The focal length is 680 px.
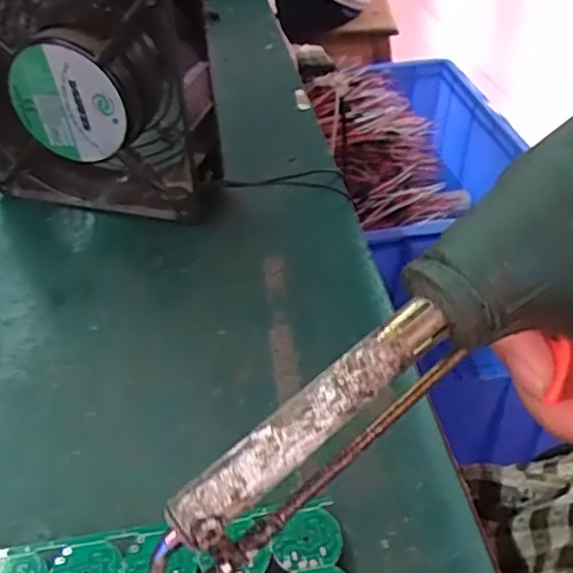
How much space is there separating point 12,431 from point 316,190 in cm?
18.5

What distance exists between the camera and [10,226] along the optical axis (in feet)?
1.126

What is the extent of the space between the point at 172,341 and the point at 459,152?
0.983 metres

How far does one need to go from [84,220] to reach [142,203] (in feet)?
0.109

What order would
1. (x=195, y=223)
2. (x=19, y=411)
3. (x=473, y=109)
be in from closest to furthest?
(x=19, y=411)
(x=195, y=223)
(x=473, y=109)

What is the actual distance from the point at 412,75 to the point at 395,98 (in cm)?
8.3

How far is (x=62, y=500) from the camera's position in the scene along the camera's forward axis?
0.746ft

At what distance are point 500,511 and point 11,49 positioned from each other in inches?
12.23

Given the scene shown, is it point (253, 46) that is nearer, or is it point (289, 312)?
point (289, 312)

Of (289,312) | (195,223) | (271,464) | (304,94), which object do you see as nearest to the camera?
(271,464)

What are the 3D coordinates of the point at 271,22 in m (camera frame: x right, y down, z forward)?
(-0.012, -0.212, 0.537)

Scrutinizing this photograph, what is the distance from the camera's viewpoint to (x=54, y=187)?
0.359 m

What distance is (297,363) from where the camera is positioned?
0.892 ft

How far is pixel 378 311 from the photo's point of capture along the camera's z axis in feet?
0.960

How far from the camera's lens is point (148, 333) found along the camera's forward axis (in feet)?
0.944

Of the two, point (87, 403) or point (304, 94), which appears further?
point (304, 94)

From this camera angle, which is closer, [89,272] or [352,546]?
[352,546]

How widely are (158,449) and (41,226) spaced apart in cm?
15.8

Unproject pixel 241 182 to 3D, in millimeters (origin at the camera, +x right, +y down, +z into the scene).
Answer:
(-23, -53, 341)

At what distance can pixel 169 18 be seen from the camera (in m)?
0.272

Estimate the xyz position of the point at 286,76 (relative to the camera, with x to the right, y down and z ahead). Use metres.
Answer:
(0.000, -0.149, 0.473)

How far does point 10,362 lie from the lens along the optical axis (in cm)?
27.3

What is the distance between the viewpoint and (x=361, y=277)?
0.309 meters
